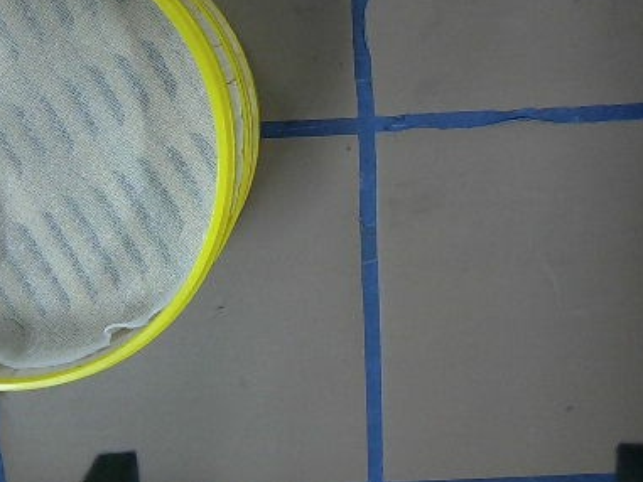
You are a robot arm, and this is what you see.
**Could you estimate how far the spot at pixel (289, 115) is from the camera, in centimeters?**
45.5 cm.

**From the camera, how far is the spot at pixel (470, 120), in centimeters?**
45.6 cm.

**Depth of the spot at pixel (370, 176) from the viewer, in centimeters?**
46.4 cm.

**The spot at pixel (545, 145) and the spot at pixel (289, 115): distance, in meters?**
0.152 m.

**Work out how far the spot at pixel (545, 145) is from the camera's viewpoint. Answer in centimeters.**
46.0 cm.

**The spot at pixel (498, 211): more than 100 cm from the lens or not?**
No.

